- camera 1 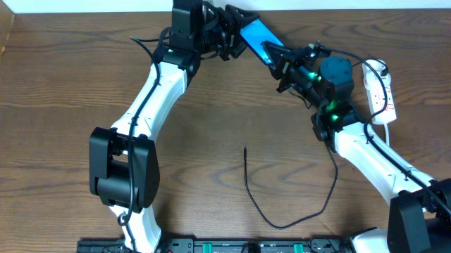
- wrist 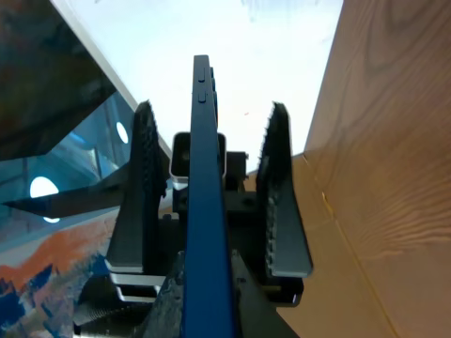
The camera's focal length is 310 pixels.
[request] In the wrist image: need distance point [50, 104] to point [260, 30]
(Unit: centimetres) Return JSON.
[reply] {"estimate_cm": 99.1}
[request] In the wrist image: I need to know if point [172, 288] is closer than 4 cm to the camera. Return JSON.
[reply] {"estimate": false}
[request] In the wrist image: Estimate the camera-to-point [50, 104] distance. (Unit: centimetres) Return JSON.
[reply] {"estimate_cm": 112.4}
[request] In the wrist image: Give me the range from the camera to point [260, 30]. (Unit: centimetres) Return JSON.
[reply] {"estimate_cm": 45.3}
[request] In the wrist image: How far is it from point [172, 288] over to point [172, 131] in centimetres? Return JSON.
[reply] {"estimate_cm": 57.5}
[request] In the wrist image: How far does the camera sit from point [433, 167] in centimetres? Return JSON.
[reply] {"estimate_cm": 41.6}
